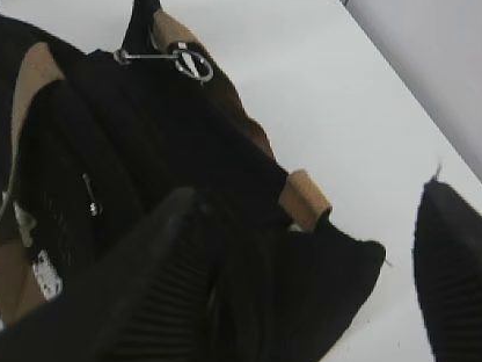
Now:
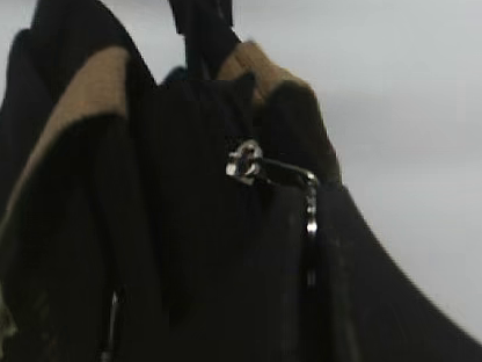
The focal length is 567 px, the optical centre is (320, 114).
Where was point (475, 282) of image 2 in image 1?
[317, 124]
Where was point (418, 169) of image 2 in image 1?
[263, 64]
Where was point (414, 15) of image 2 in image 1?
out of view
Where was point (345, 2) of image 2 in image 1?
out of view
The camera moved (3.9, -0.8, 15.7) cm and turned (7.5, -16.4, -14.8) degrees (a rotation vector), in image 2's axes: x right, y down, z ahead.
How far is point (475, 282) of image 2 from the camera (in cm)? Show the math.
Match in image 1: (317, 124)
Lens distortion: small
With the camera's turn undone = (317, 124) rotated by (-7.5, 16.4, 14.8) degrees = (470, 221)
Disparity in y = 221 − 282 = -61 px
Pixels from centre = 221 − 114 = 107 px
Depth = (focal length × move down − pixels from centre × move ahead) / disparity = (567 × (-0.8) − 107 × 15.7) / (-61) = (-453.6 − 1679.9) / (-61) = -2133.5 / (-61) = 35.0 cm
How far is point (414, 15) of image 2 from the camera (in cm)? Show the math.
Match in image 1: out of view, so can't triangulate
Estimated depth ≈ 50.1 cm
